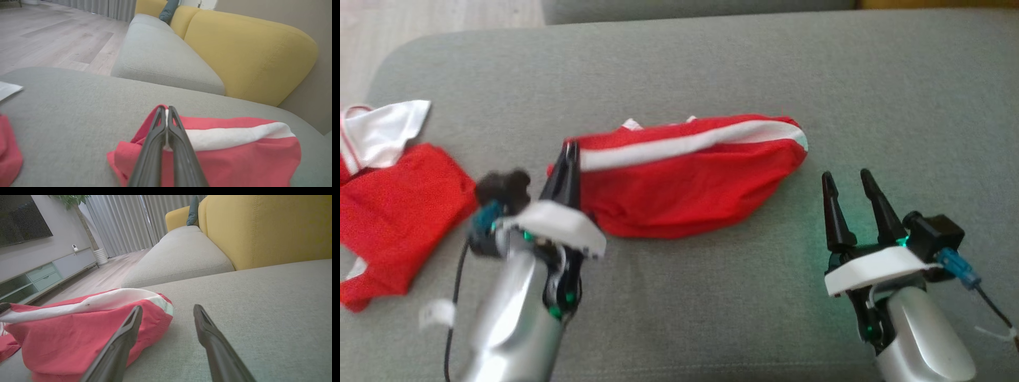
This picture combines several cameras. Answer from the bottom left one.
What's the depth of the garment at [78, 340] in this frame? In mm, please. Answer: about 183mm
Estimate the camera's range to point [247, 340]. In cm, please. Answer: about 16.6cm
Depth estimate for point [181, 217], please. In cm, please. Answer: about 234.1cm
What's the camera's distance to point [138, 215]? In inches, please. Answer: about 128.9in
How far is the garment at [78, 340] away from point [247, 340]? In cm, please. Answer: about 23.4cm
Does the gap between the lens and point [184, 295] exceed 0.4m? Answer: no
